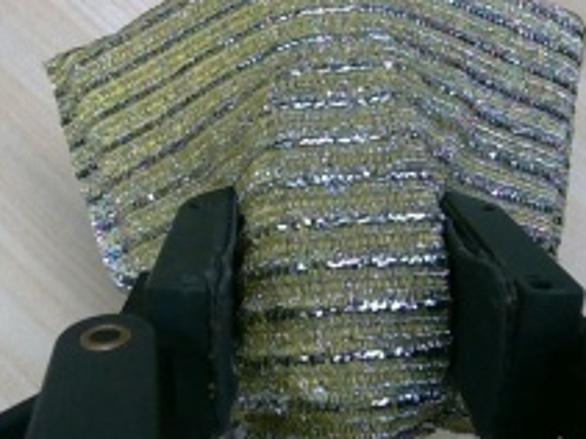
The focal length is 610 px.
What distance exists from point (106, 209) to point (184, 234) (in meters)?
0.041

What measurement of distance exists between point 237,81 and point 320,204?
0.099 feet

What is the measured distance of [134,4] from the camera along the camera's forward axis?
0.591ft

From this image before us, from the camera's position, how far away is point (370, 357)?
8.6cm

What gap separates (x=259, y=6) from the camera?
0.110 meters

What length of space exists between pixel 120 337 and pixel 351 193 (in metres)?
0.040

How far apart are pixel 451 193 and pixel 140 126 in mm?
60

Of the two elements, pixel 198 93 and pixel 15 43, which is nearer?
pixel 198 93

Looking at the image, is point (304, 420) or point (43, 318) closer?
point (304, 420)

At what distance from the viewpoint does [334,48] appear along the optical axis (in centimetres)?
10.2

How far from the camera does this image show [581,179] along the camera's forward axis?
17.9 centimetres

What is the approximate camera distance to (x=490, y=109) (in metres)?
0.116

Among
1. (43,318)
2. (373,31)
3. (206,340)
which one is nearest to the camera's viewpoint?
(206,340)

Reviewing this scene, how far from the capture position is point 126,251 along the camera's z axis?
11.6cm

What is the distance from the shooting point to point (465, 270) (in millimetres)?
84

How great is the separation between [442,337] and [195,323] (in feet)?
0.122

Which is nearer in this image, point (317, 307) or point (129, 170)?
point (317, 307)

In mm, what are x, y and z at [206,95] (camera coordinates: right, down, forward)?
(-16, -23, 109)

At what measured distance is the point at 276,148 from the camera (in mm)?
94

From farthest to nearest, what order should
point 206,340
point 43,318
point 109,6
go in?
point 109,6
point 43,318
point 206,340

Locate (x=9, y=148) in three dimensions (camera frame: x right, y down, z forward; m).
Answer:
(-0.079, -0.020, 0.166)

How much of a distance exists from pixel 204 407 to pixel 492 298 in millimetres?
39

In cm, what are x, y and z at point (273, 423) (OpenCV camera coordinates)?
(-0.3, 3.0, 8.9)
